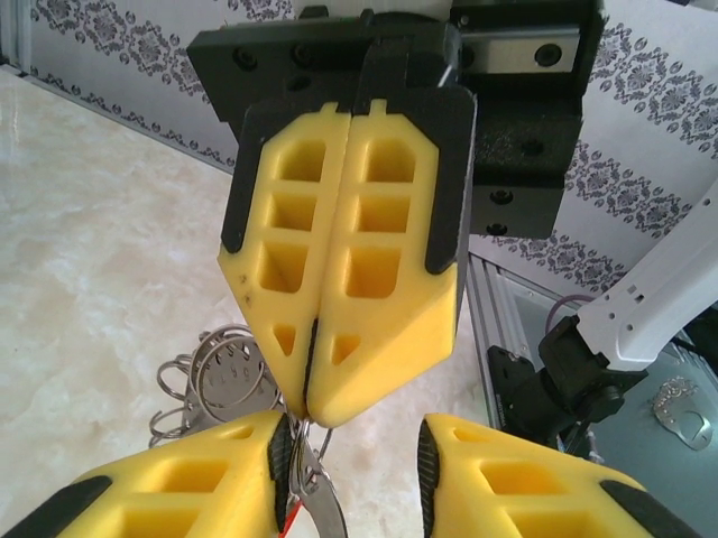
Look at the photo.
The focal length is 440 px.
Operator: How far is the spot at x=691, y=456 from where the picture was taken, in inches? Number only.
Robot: 24.3
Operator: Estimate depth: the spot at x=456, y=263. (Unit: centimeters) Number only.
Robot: 8.2
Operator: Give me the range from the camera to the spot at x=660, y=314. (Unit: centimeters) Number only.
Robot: 37.0
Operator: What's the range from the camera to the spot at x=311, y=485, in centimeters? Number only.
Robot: 10.4
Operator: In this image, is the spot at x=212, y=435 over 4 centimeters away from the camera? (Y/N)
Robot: Y
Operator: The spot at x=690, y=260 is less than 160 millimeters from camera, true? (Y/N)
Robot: N
